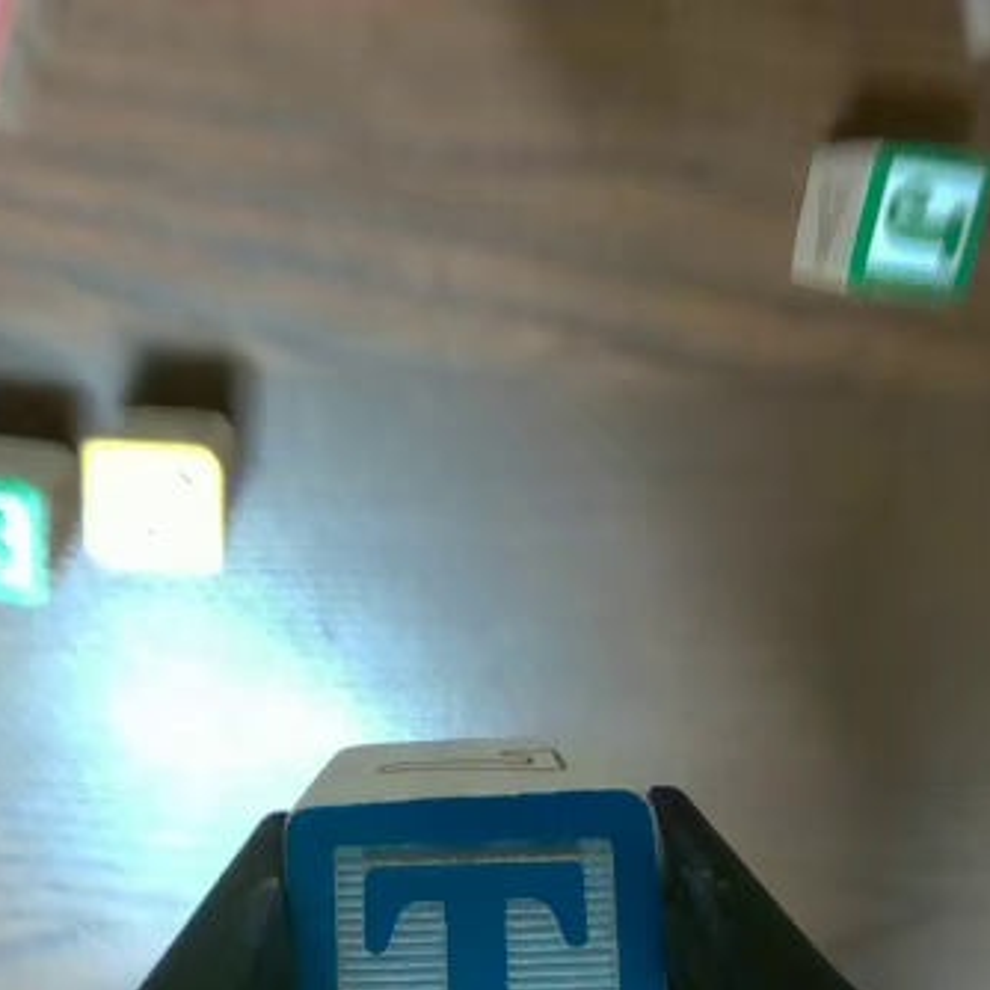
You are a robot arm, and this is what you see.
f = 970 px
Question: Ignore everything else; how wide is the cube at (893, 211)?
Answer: about 1.6 inches

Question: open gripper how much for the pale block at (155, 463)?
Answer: about 1.3 inches

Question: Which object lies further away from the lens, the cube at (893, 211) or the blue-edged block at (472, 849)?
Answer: the cube

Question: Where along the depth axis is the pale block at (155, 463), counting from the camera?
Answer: about 8.6 inches

